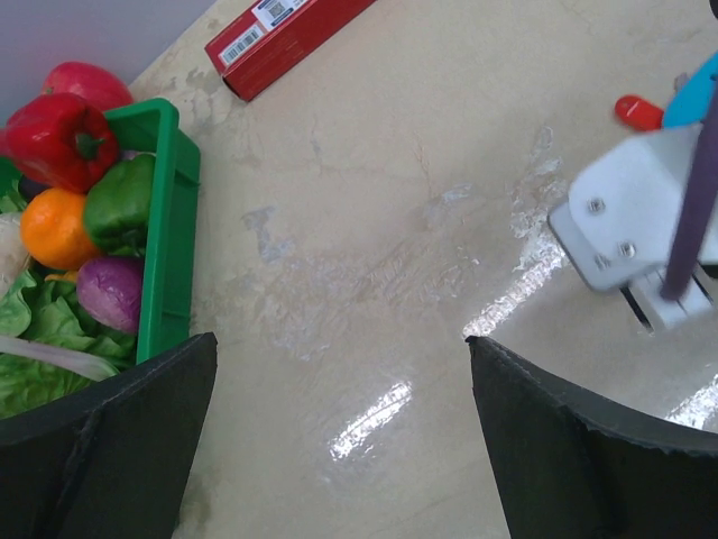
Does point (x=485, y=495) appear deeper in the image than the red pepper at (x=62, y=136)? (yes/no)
No

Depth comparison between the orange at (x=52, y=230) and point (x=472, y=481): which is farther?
The orange at (x=52, y=230) is further away.

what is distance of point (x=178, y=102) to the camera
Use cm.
Estimated at 45.3 cm.

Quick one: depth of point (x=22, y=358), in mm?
Roughly 294 mm.

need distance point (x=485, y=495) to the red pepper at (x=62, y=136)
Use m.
roughly 0.415 m

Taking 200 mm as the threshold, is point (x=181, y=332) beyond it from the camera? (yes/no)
Yes

